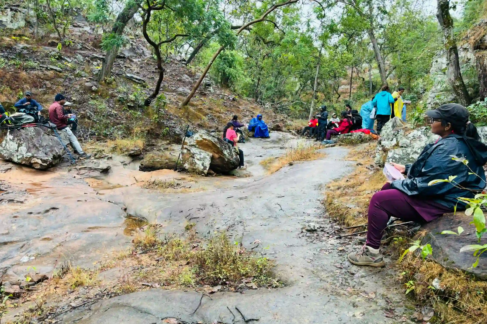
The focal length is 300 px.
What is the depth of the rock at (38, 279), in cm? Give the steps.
Edges: (25, 278), (48, 277)
Physical size ~ 29.0 cm
Size in pixels = sqrt((48 - 25)**2 + (278 - 277)**2) = 23 px
Depth = focal length * physical size / size in pixels = 300 * 29.0 / 23 = 378.3 cm
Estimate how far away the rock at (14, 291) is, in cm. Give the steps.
Edges: (3, 289), (22, 292)
Physical size ~ 22.7 cm
Size in pixels = sqrt((22 - 3)**2 + (292 - 289)**2) = 19 px
Depth = focal length * physical size / size in pixels = 300 * 22.7 / 19 = 358.4 cm
